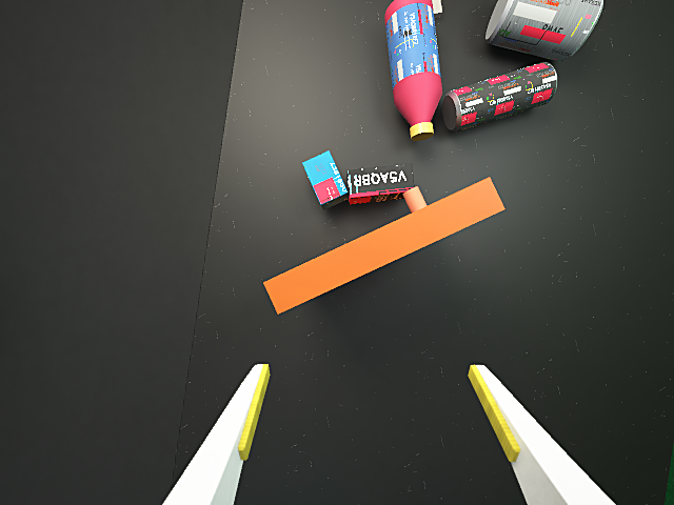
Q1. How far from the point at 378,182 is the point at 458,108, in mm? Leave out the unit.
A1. 140

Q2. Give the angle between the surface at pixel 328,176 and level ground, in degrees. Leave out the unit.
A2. 0

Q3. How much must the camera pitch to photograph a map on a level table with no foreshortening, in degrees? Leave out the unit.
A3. 2

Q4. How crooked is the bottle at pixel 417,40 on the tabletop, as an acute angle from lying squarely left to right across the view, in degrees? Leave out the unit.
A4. 84

